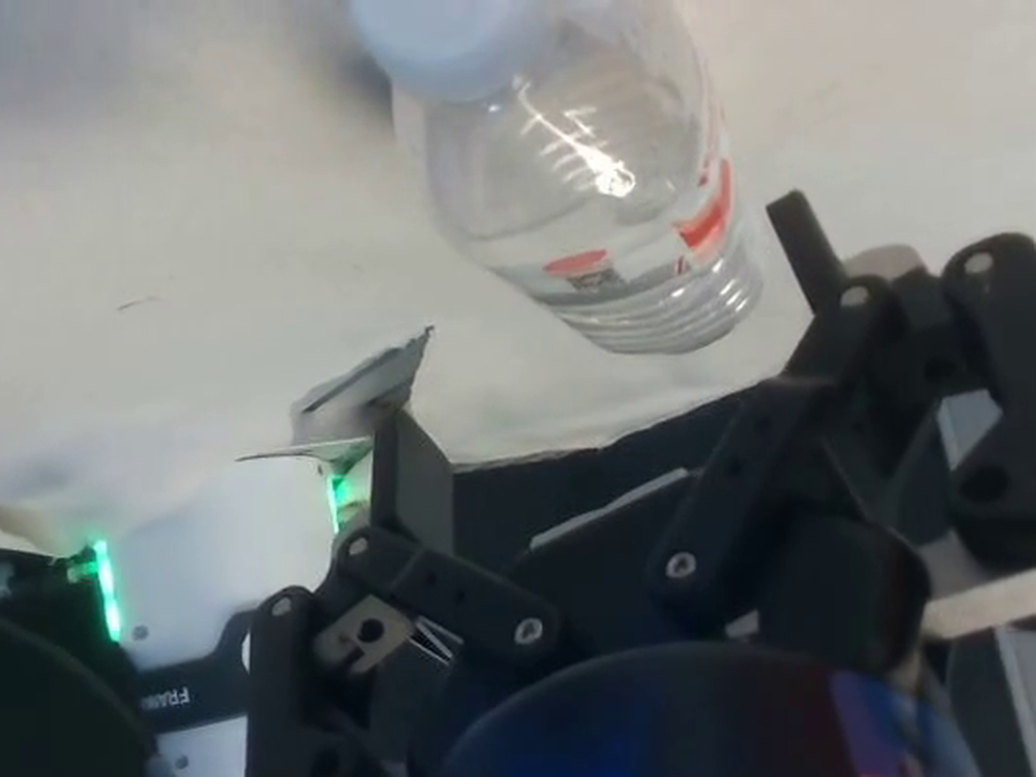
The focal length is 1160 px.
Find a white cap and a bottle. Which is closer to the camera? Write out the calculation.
White cap: at (446, 49), depth ≈ 18.6 cm
Bottle: at (558, 124), depth ≈ 21.2 cm
Depths: 18.6 < 21.2
Closer: white cap
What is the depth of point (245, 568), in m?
0.661
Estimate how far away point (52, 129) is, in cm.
27.5
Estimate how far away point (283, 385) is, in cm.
57.1
